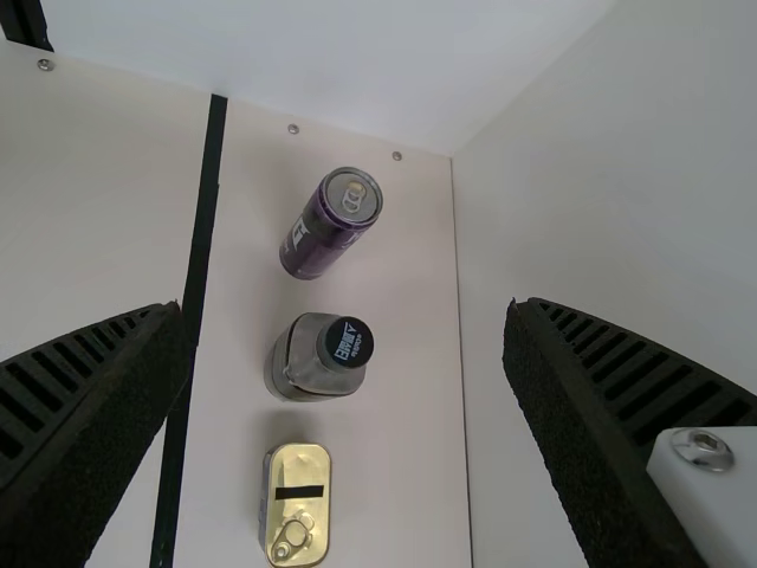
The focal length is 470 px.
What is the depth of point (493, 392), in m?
0.511
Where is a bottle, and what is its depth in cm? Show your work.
Pixel: (316, 361)
Endpoints: (315, 400), (323, 314)
Size in the image = √((323 − 315)² + (400 − 314)²) = 86 px
Actual size ≈ 6.9 cm
Depth = focal length × actual size ÷ size in the image = 470 × 6.9 ÷ 86 = 37.7 cm
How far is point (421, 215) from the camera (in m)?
0.608
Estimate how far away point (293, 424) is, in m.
0.465
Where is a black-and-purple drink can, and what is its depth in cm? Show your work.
Pixel: (345, 206)
Endpoints: (308, 202), (350, 245)
Size in the image = √((350 − 308)² + (245 − 202)²) = 60 px
Actual size ≈ 5.3 cm
Depth = focal length × actual size ÷ size in the image = 470 × 5.3 ÷ 60 = 41.5 cm
